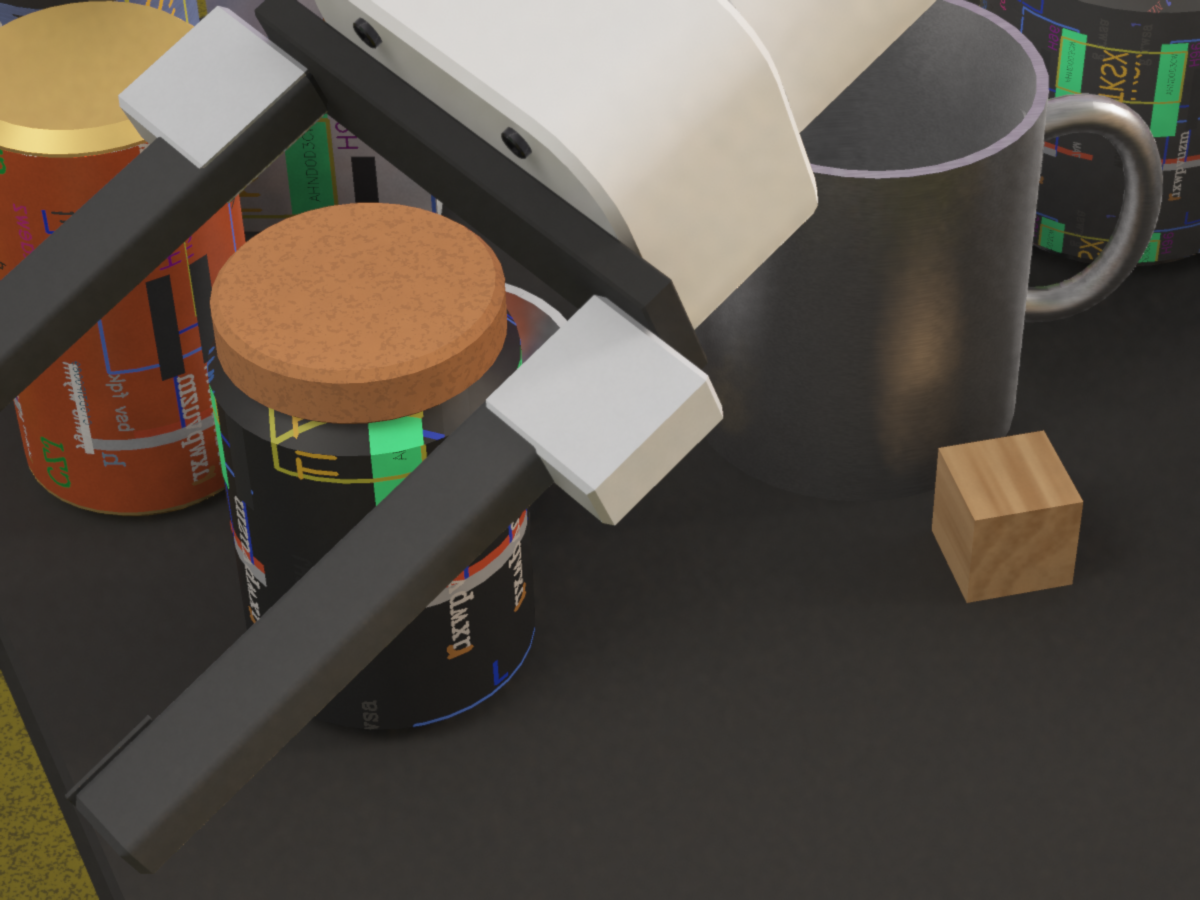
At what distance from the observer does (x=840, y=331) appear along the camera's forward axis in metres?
0.651

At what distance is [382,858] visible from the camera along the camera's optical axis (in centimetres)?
59.8

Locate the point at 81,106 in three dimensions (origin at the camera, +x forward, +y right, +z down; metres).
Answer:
(0.617, -0.123, -0.081)

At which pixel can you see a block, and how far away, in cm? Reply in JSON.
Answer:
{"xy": [1006, 516], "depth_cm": 64.1}

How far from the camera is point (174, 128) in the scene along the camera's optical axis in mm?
403

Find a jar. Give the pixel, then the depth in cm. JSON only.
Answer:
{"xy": [351, 415], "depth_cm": 56.1}

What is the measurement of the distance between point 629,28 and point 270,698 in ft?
0.341

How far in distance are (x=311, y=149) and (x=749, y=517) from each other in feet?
0.597

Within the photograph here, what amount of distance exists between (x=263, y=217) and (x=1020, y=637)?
0.271m

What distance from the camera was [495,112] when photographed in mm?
362

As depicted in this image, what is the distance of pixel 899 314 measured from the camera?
0.647m

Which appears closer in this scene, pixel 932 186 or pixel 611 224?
pixel 611 224

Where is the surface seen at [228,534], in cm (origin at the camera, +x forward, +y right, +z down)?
(68.3, -9.7, 2.2)

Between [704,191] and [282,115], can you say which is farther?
[282,115]

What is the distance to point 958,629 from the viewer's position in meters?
0.650

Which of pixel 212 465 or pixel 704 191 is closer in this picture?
pixel 704 191

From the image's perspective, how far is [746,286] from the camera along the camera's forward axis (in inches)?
25.87

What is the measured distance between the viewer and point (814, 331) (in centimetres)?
65.3

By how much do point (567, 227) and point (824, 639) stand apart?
30.0 cm
